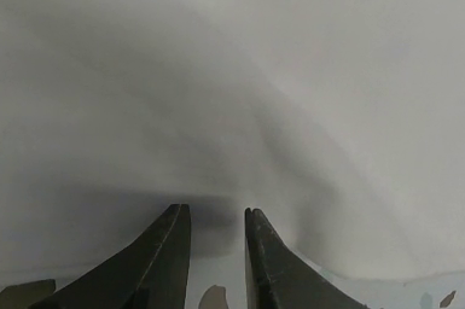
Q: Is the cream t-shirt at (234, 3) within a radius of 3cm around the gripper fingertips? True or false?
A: False.
